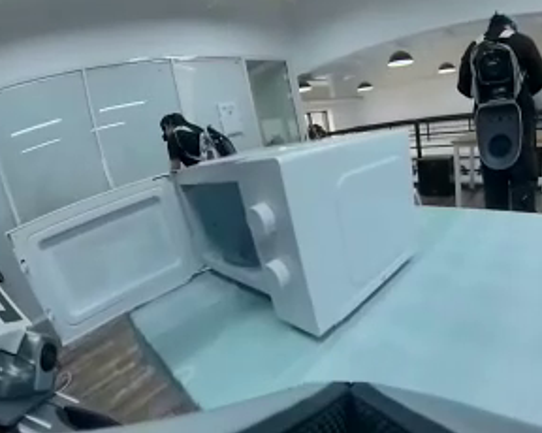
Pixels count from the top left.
Question: How far is pixel (147, 345) from where the picture was taken?
A: 0.31 meters
B: 0.12 meters
C: 0.19 meters
D: 0.50 meters
Answer: D: 0.50 meters

Question: Who is nearer to the camera, pixel (283, 418) or pixel (245, 128)?
A: pixel (245, 128)
B: pixel (283, 418)
Answer: B: pixel (283, 418)

Question: Compared with pixel (422, 174), is pixel (296, 371) farther from the camera?
A: No
B: Yes
Answer: A: No

